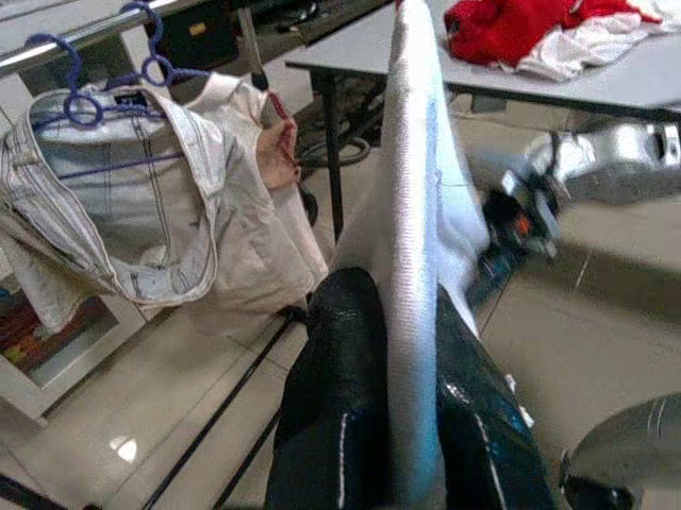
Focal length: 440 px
Prompt: For this image, is the camera closer to the spot at (557, 193) or not, when compared with the spot at (594, 86)? Yes or no?
Response: Yes.

Prompt: Find the distance between the fabric at (410, 213) and the camera. [mm]
Response: The camera is 67 millimetres from the fabric at (410, 213).

Prompt: depth of the spot at (135, 126)
[mm]
Response: Approximately 571 millimetres.

Prompt: Please compute the straight-line distance between the fabric at (410, 213) and the spot at (200, 105). [mm]
Response: That's roughly 652 millimetres.

